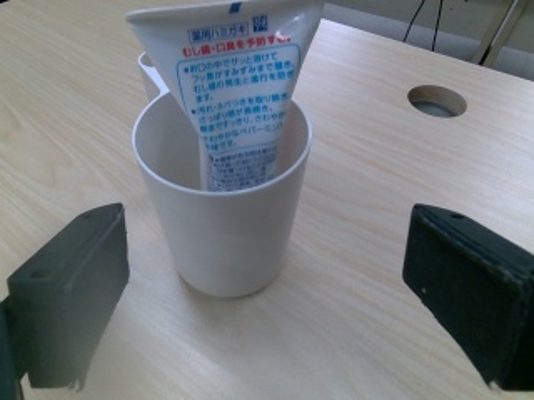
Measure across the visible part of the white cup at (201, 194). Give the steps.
Physical span ≈ 6.6 cm
Edges: (147, 189), (298, 204)
Span in pixels = √((298 − 147)² + (204 − 189)²) = 152 px
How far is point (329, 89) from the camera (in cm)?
33.8
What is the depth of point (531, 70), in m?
1.14
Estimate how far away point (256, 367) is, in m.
0.18
